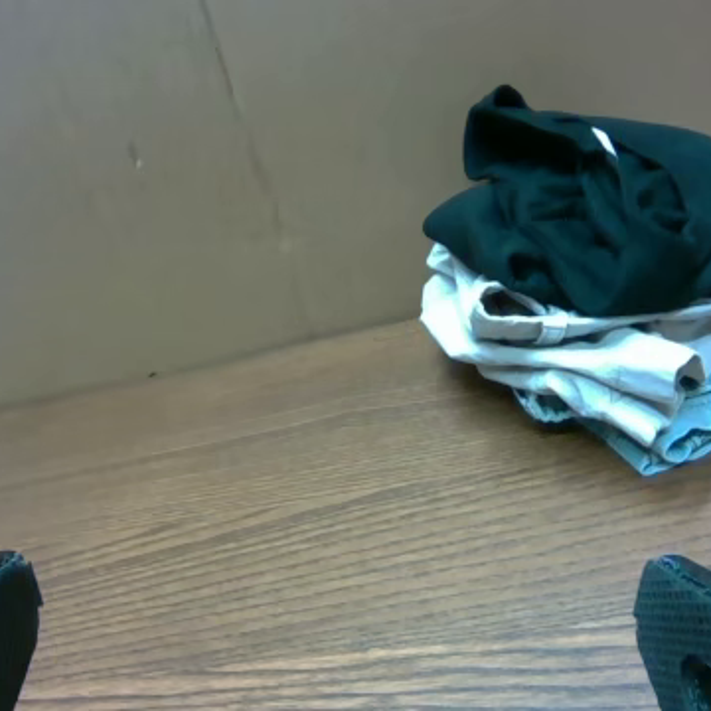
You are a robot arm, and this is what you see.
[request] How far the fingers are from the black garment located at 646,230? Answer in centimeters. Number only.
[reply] 31.0
